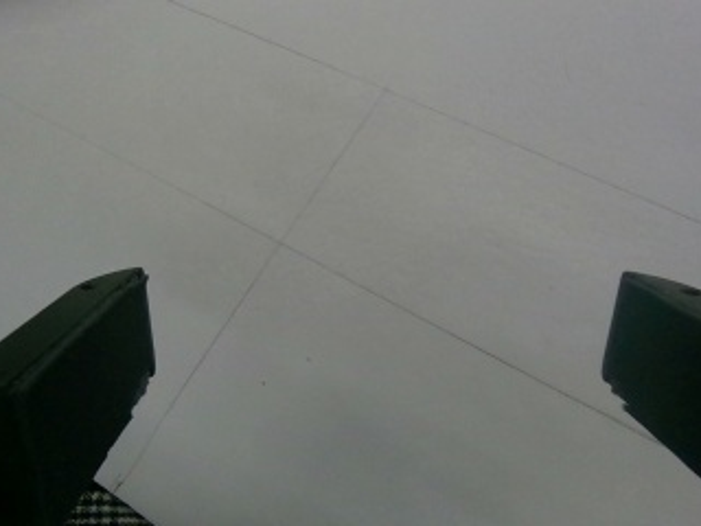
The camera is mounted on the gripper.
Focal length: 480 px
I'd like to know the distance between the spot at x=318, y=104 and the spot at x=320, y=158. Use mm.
Around 31 millimeters, point to point.

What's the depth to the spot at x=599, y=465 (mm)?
It's about 168 millimeters away.

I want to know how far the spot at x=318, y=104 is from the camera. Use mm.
226 millimeters.

